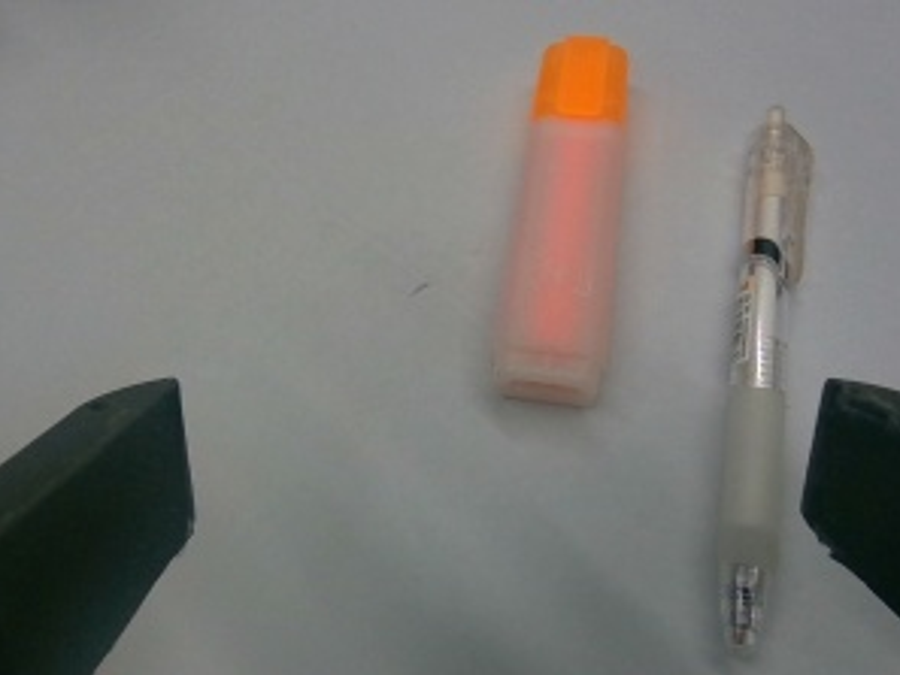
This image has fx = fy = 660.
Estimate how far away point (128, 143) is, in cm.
20.8
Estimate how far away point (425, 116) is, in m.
0.204
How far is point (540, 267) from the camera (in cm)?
15.3
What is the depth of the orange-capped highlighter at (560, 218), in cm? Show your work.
Real size ≈ 2.6 cm
Edge pixels: (515, 212), (620, 226)
Size in pixels = √((620 − 515)² + (226 − 212)²) = 106 px
Depth = focal length × real size / size in pixels = 660 × 2.6 / 106 = 16.2 cm
